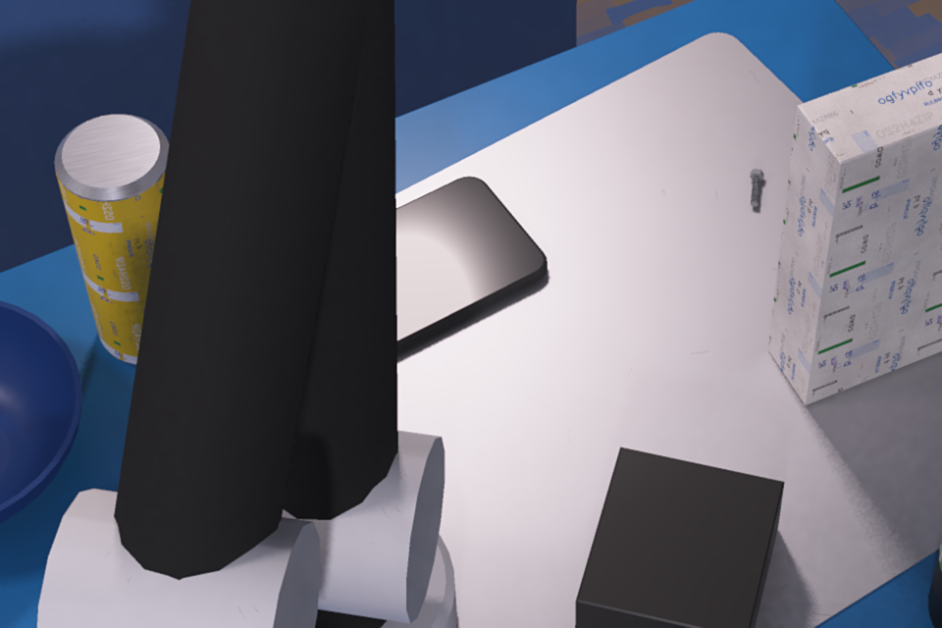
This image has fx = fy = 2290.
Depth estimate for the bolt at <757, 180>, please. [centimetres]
119.4 cm.
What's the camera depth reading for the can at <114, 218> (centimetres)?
104.3 cm.
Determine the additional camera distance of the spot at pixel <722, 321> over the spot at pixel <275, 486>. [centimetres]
31.3 cm.
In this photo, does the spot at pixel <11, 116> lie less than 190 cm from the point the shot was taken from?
Yes.
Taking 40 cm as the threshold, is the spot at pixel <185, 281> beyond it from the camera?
Yes.
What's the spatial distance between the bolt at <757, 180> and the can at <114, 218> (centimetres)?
34.8 cm.
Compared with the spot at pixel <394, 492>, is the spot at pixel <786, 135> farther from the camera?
Yes.
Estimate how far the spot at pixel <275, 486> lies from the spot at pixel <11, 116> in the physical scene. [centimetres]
73.6 cm.
